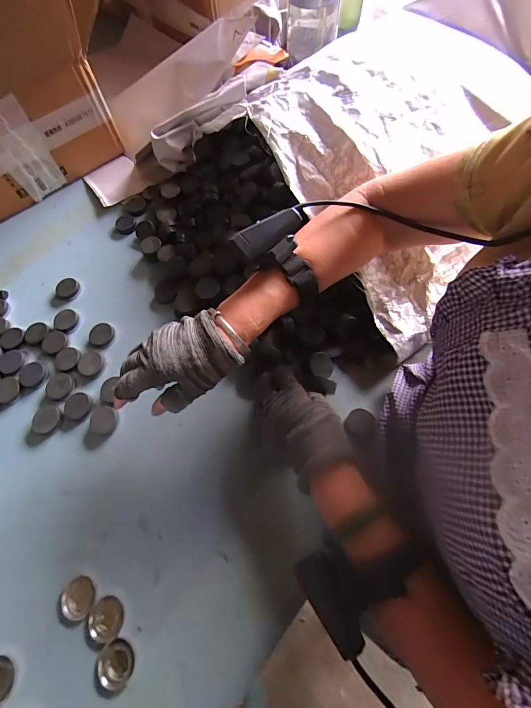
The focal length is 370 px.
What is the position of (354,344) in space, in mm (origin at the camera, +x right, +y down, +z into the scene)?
(111, -21, 475)

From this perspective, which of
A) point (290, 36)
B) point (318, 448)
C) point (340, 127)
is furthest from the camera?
point (290, 36)

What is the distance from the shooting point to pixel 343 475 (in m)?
0.38

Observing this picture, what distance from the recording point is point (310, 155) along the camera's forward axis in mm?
424

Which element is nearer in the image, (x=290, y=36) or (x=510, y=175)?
(x=510, y=175)

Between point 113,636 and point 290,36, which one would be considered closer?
point 113,636

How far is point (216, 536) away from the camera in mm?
435

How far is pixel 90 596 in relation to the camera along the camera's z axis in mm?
410

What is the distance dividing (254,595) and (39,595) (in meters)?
0.22

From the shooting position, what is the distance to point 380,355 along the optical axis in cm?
47.4

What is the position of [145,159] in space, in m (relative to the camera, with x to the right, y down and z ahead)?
(-0.217, -0.354, 0.591)

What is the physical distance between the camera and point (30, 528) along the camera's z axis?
433 millimetres

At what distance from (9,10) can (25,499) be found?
0.56m

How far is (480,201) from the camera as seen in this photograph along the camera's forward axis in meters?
0.28

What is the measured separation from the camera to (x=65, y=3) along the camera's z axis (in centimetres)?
36.5

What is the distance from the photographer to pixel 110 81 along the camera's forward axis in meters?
0.72

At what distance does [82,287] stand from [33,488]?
10.64 inches

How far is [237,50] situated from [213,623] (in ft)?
2.59

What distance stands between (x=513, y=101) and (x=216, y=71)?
52.1 cm

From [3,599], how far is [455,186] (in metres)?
0.59

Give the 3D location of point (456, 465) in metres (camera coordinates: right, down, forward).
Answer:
(0.128, 0.069, 0.276)

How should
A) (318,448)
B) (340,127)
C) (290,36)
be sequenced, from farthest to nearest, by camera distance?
(290,36) > (340,127) > (318,448)

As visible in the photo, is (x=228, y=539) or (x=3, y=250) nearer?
(x=228, y=539)
